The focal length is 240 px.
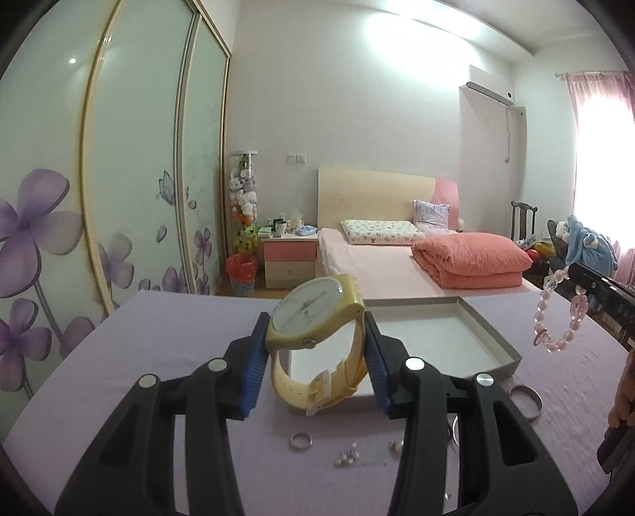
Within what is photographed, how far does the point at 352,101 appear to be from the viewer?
1.927 m

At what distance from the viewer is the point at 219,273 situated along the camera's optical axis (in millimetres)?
2091

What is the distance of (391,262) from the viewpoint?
1.525 metres

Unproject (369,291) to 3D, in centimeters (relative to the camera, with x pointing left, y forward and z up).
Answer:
(-26.1, 118.1, -16.0)

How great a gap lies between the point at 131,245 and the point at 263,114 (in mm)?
1681

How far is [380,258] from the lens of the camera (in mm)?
1583

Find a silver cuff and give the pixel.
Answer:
[526,401]

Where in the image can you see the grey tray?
[492,337]

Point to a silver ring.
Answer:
[301, 441]

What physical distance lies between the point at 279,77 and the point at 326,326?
245.7 cm

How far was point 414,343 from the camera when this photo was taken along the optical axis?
1.139ft

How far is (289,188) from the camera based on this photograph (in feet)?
7.099

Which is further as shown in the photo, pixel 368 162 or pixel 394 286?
pixel 368 162

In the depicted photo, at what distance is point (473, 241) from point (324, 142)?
60.11 inches

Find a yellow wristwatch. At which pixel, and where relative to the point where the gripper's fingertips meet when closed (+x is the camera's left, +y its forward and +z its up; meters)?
[318, 318], offset (-0.001, -0.033, 0.011)

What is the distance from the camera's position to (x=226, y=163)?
2012mm

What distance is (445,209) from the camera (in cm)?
214.9

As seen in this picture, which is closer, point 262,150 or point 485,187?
point 262,150

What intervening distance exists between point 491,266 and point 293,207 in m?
1.710

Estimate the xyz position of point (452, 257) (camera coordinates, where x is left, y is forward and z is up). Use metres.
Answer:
(-0.708, 1.133, 0.009)

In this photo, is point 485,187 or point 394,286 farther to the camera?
point 485,187
